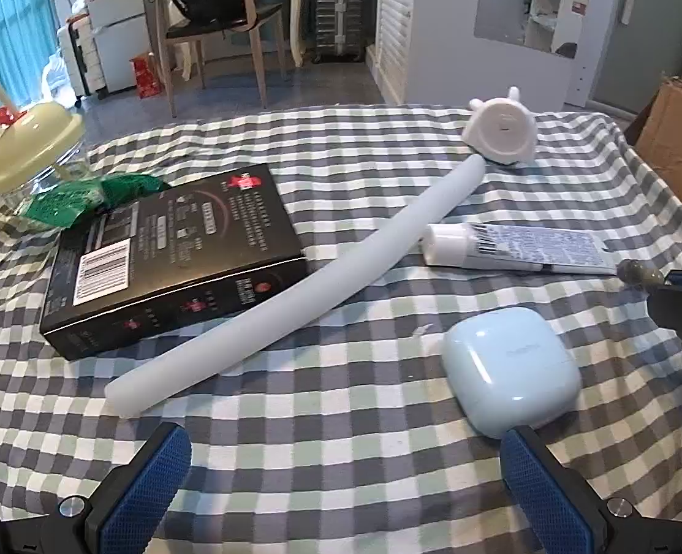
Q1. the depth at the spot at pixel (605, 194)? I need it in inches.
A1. 8.6 inches.

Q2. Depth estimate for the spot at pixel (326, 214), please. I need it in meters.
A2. 0.198 meters.

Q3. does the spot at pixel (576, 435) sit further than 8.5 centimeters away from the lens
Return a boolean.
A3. True

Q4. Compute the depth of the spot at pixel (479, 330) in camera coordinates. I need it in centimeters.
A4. 12.7 centimeters.

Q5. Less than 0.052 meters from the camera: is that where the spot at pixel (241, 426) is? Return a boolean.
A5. False

